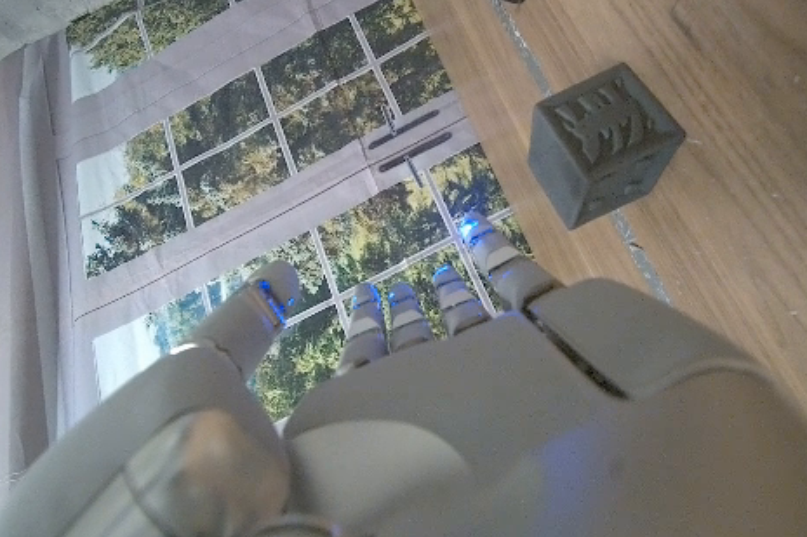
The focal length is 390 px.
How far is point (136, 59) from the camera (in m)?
0.79
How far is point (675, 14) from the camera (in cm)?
17.1
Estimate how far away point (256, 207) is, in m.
0.64
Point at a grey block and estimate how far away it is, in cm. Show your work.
Location: (607, 134)
Edge pixels: (577, 85), (631, 200)
Span in the image = sqrt((631 - 577)^2 + (200 - 85)^2) = 127 px
Physical span ≈ 6.9 cm
Distance = focal length * physical span / span in the image = 390 * 6.9 / 127 = 21.2 cm
